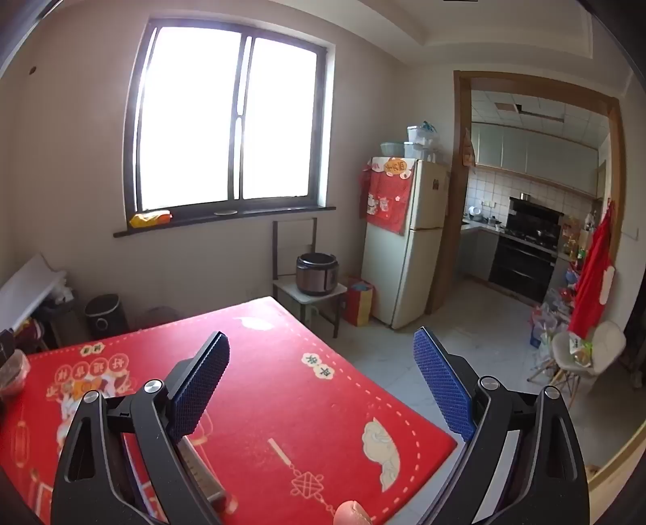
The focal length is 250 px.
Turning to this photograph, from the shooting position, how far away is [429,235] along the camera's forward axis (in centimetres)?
178.6

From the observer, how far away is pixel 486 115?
2223mm

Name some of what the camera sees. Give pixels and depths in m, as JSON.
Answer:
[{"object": "mat", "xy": [283, 404], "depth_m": 0.492}]

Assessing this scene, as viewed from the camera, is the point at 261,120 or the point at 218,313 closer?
the point at 218,313

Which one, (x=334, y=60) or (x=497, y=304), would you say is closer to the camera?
(x=334, y=60)

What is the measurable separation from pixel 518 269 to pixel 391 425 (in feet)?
10.33

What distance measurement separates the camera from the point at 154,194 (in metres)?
1.21

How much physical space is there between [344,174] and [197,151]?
3.679 ft

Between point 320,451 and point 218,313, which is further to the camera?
point 218,313

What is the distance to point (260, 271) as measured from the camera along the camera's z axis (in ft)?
5.59

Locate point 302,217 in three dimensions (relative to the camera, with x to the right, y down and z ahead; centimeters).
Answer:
(-11.5, -37.0, 177.4)

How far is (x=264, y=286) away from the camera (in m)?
1.77

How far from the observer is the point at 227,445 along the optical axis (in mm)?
371

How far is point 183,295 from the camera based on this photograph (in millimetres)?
1389

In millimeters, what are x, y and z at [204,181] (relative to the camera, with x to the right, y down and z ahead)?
(-720, -548, 1392)

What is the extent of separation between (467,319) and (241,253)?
2.13 metres

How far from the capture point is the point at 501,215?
286.3 centimetres

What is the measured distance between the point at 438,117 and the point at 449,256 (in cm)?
126.1
